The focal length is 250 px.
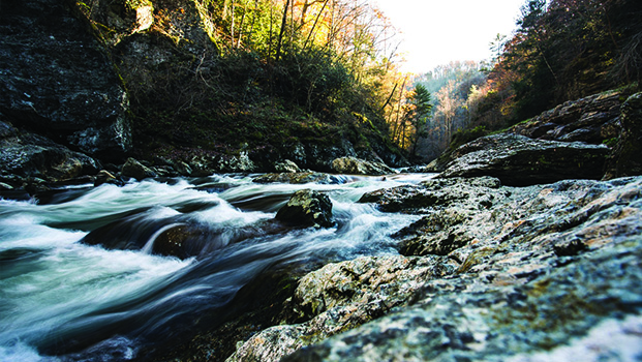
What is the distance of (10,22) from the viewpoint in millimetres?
7223

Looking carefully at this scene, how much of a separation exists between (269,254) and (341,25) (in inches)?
921

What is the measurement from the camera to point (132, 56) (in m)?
11.2

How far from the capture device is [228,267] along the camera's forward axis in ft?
9.94

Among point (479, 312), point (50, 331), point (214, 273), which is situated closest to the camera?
point (479, 312)

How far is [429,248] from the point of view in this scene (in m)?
2.11

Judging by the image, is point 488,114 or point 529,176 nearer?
point 529,176

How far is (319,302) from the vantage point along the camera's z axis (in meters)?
1.55

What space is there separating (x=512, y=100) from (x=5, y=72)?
1160 inches

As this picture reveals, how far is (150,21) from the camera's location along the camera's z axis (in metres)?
11.8

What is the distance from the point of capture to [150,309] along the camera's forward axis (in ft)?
7.86

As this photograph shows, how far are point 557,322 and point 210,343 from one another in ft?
6.30

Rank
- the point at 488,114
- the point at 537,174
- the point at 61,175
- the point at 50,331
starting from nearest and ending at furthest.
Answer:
the point at 50,331, the point at 537,174, the point at 61,175, the point at 488,114

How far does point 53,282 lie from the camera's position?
2.76 metres

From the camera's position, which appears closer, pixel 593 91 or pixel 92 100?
pixel 92 100

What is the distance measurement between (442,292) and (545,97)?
2115 centimetres

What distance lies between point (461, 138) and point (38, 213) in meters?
19.1

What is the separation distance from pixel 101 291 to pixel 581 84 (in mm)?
19918

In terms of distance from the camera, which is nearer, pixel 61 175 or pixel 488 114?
pixel 61 175

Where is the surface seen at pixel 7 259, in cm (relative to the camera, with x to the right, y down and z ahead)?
(-401, 100, 318)

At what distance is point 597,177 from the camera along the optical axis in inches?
147

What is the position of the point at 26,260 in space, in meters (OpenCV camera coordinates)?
(-3.78, 1.01, 3.19)

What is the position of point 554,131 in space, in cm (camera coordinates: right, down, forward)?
(789, -166, 840)
